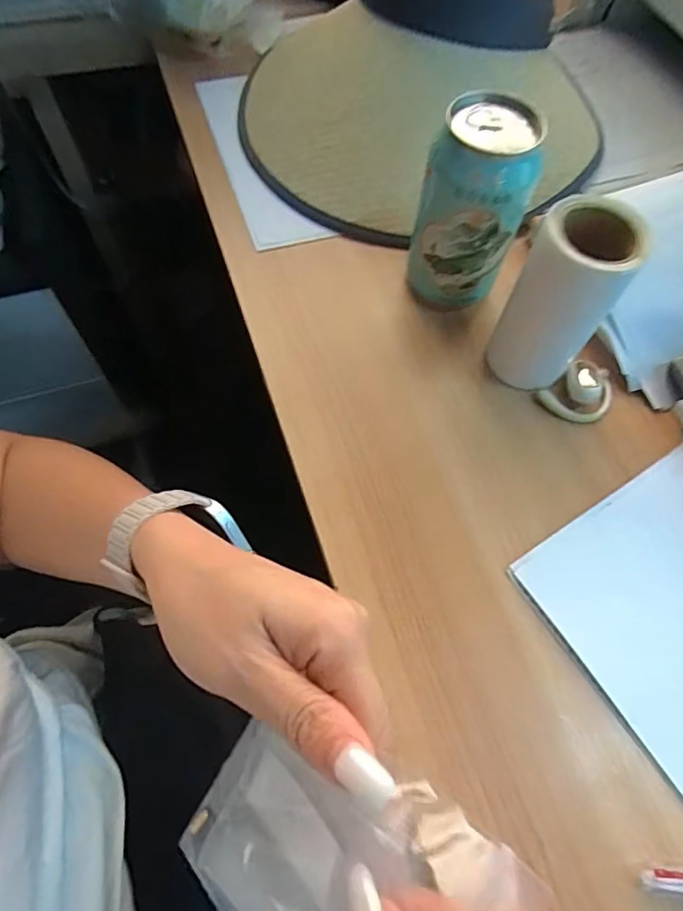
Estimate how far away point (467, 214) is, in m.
0.304
